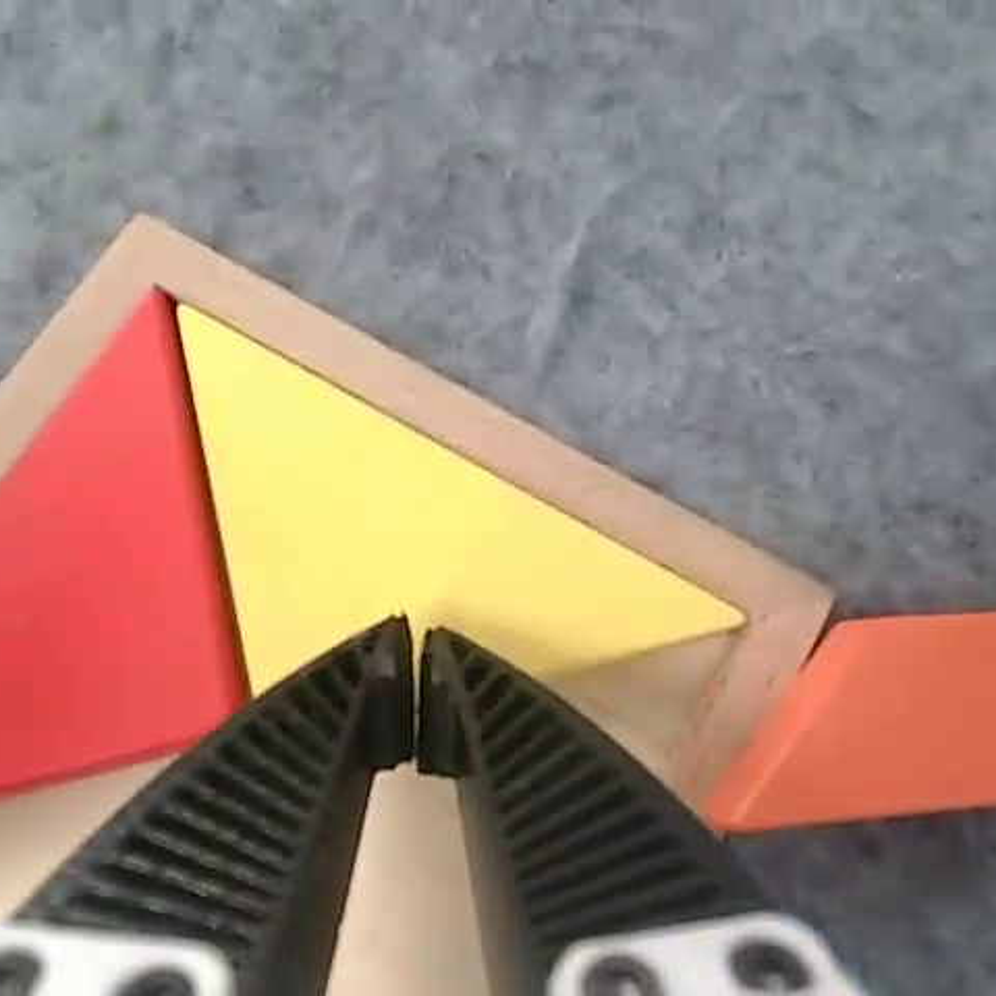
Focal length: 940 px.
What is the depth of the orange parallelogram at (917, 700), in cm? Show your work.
Physical span ~ 2.5 cm
Edge pixels: (909, 617), (928, 812)
Span in the image = sqrt((928 - 909)**2 + (812 - 617)**2) = 196 px
Distance from the camera = focal length * physical span / span in the image = 940 * 2.5 / 196 = 12.0 cm
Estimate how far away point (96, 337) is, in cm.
14.8
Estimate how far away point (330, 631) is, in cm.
13.7
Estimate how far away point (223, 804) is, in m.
0.090
